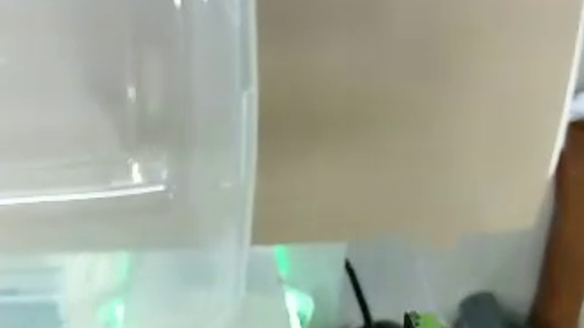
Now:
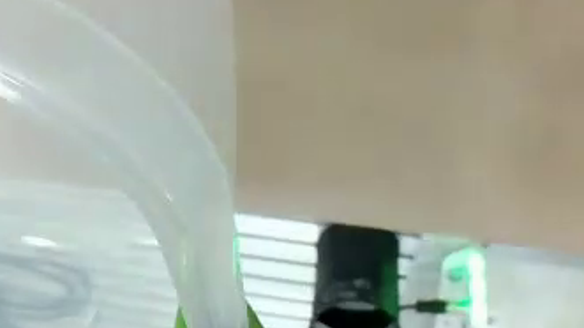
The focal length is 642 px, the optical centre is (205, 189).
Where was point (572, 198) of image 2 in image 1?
[74, 180]
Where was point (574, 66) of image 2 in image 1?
out of view
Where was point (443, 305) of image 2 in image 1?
out of view
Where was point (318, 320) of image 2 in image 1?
out of view
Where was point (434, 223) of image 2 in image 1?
out of view
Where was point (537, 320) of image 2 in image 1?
out of view
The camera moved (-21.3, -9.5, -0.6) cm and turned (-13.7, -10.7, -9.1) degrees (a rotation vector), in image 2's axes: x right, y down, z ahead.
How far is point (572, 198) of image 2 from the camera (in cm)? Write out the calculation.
In image 1: (74, 180)
Lens distortion: too large to triangulate
Estimated depth ≈ 33.3 cm
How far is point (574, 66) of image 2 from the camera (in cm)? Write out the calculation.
In image 1: out of view, so can't triangulate
Estimated depth ≈ 27.9 cm
